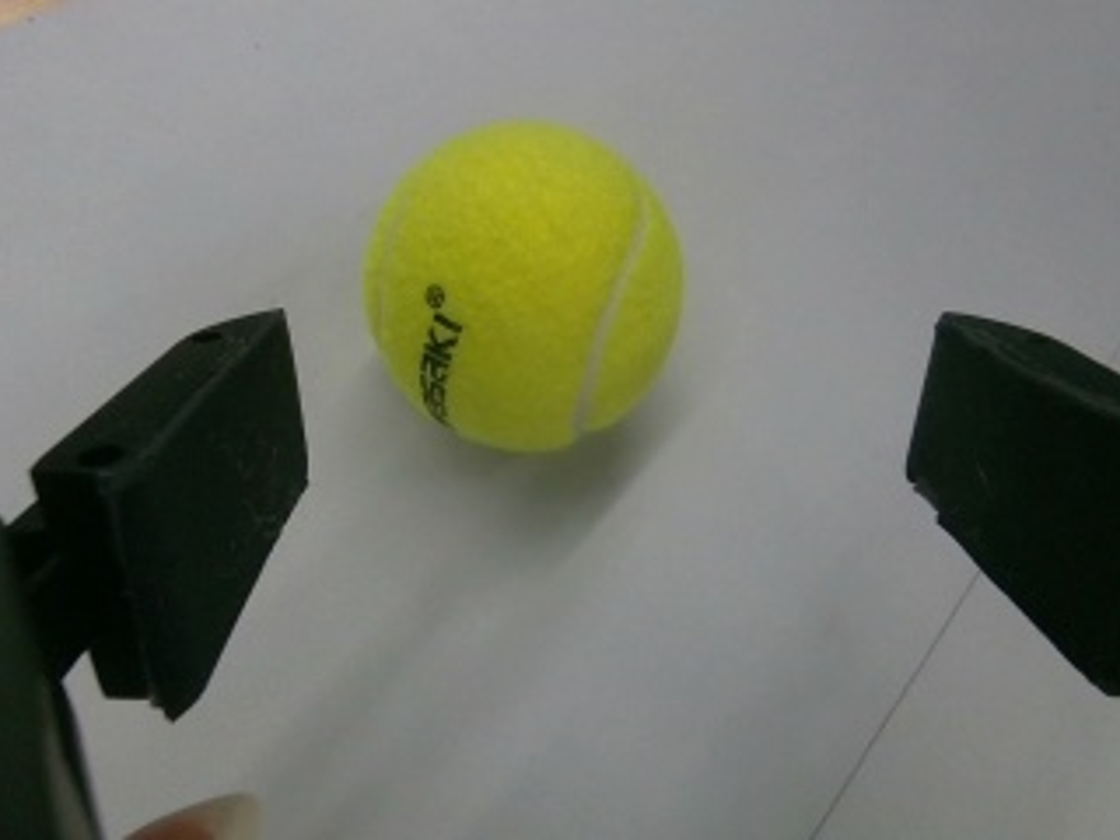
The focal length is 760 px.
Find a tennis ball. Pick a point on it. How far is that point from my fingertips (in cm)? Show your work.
Where the fingertips would meet: at (593, 387), depth ≈ 10.8 cm
Tennis ball: at (519, 264), depth ≈ 13.1 cm
Ahead = object depth − fingertip depth = 13.1 − 10.8 = 2.3 cm
Right of the fingertips ≈ -1.2 cm
Down from the fingertips ≈ -2.2 cm
Total distance = √(ahead² + right² + down²) = √(2.3² + (-1.2)² + (-2.2)²) = 3.4 cm
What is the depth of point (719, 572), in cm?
17.2
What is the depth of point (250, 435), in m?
0.09
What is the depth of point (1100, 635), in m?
0.07
